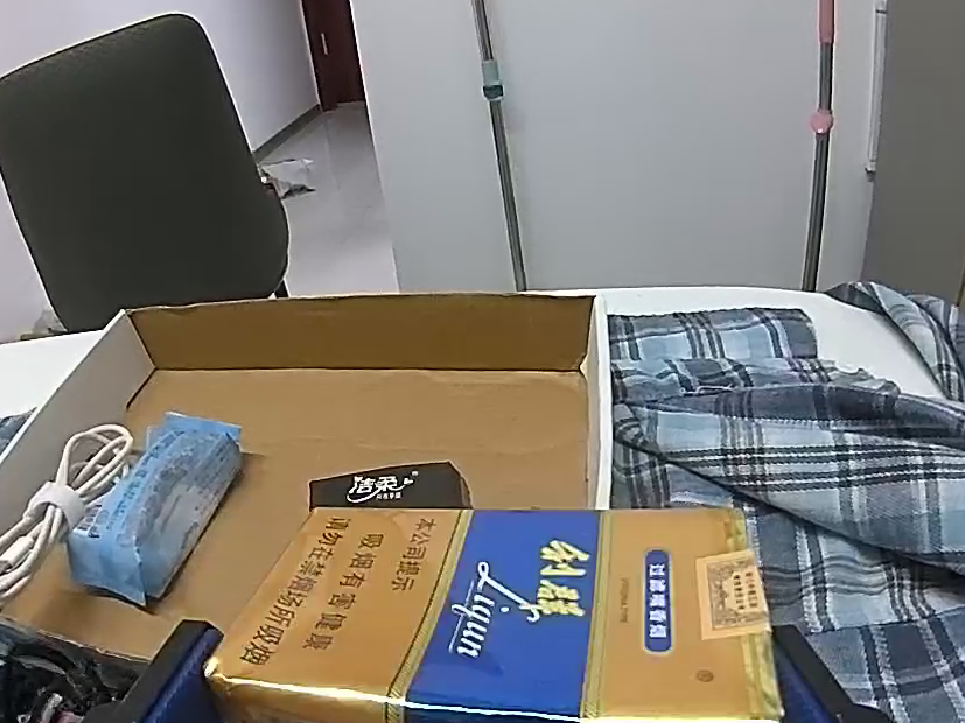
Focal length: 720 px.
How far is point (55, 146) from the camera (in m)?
0.81
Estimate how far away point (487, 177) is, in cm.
130.2
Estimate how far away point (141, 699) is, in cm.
8.6
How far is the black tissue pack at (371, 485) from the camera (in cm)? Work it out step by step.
Actual size ≈ 5.1 cm
Opposite edges: (309, 486), (467, 485)
Apparent size = √((467 - 309)² + (486 - 485)²) = 158 px
Depth = focal length · actual size / apparent size = 720 · 5.1 / 158 = 23.2 cm
